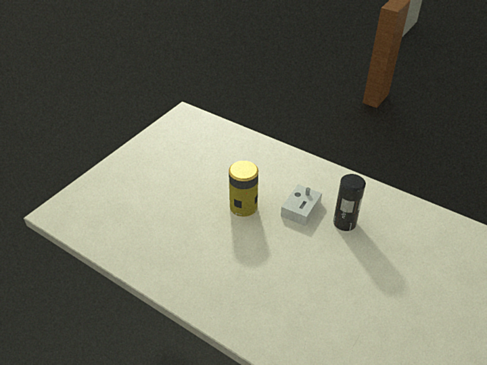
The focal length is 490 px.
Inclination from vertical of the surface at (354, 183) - 90 degrees
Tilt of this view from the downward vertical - 47 degrees
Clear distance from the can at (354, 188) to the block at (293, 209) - 48 mm
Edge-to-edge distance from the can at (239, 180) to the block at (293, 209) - 57 mm
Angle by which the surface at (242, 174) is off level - 0 degrees
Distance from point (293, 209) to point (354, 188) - 160 mm
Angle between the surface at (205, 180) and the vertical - 90 degrees
